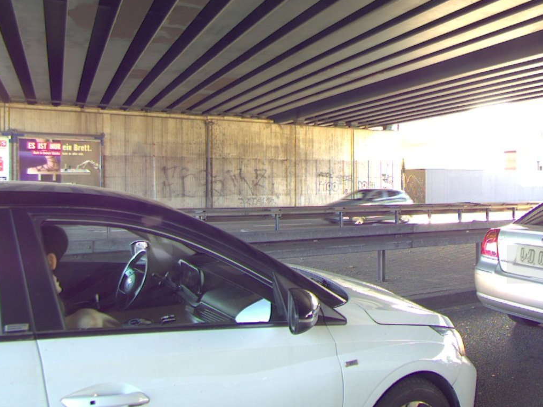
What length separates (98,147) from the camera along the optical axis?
24.6 m

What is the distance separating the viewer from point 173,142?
26.5 metres

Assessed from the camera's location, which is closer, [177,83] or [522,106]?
[177,83]

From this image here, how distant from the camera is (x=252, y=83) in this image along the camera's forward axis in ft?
72.8

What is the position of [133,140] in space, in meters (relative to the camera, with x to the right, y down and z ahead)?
(-6.75, -2.98, 25.46)

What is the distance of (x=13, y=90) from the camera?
21938mm

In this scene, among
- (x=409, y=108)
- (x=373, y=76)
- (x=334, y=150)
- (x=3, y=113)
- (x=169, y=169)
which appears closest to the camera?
(x=373, y=76)

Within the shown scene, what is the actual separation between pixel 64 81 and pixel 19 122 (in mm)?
4231

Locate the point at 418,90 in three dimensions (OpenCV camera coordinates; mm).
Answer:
(6692, -4963, 23670)

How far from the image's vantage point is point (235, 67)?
17.6 meters

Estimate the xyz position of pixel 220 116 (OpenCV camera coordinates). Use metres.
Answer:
(-2.75, -4.49, 27.80)

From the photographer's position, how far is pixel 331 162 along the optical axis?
3166cm

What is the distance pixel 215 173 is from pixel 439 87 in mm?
11995

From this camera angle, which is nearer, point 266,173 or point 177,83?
point 177,83

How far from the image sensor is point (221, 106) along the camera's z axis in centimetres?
2764

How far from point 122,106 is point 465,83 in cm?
1906

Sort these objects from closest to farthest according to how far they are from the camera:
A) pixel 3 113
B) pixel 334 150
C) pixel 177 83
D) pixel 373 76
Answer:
pixel 373 76
pixel 177 83
pixel 3 113
pixel 334 150

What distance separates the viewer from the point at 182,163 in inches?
1055

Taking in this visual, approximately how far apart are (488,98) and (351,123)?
9536 millimetres

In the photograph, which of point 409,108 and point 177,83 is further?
point 409,108

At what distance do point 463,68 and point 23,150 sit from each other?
18.4 m

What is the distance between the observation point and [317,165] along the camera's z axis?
31053 millimetres

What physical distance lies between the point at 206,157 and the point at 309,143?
262 inches
